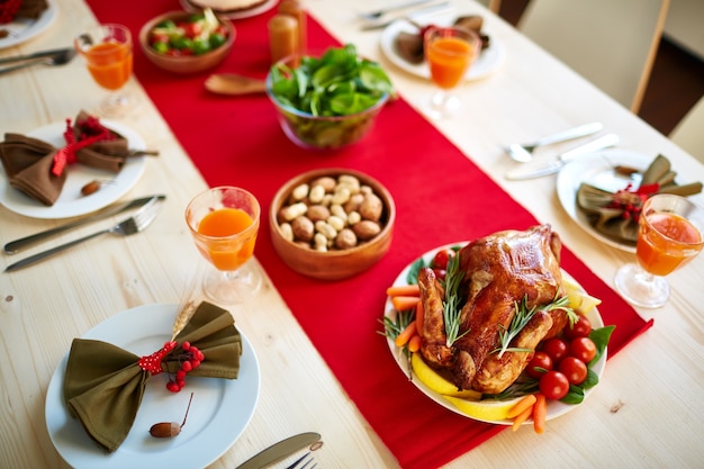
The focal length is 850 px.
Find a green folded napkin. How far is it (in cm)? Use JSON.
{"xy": [126, 380], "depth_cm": 91.4}
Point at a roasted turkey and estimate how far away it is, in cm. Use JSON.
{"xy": [495, 306], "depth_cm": 93.2}
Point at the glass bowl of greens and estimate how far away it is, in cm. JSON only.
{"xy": [327, 97], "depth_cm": 121.5}
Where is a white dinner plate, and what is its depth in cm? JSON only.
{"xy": [444, 403], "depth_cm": 92.5}
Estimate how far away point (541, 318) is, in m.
0.915
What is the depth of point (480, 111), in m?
1.342
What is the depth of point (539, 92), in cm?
137.3
